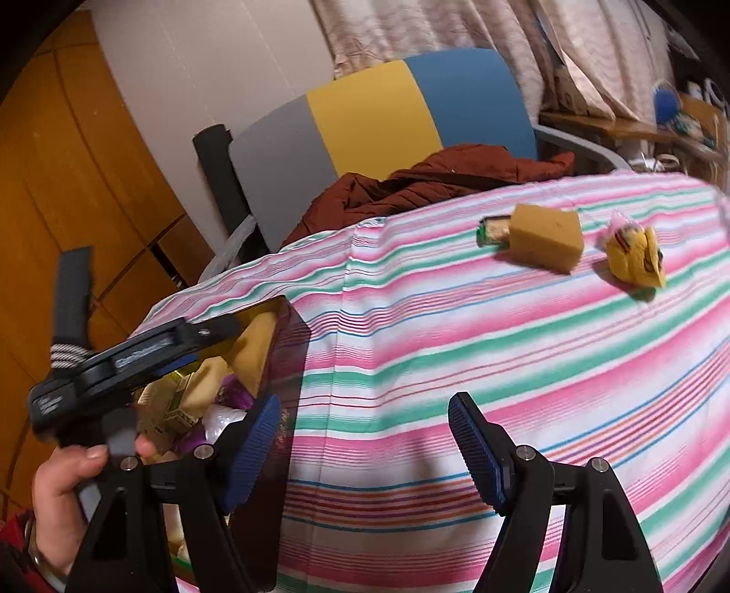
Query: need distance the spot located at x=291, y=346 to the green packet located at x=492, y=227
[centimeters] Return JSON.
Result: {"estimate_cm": 26.1}
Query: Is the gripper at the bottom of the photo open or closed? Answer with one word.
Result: Open
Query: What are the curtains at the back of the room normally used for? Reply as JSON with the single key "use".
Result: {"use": "covering a window"}
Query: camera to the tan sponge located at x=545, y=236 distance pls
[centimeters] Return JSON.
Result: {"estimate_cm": 21.6}
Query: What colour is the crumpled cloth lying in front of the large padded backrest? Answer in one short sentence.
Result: The crumpled cloth is reddish brown.
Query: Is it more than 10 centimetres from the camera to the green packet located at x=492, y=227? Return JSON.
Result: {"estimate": true}
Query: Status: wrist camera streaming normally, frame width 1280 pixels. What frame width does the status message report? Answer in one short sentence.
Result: The reported frame width is 1280 pixels.
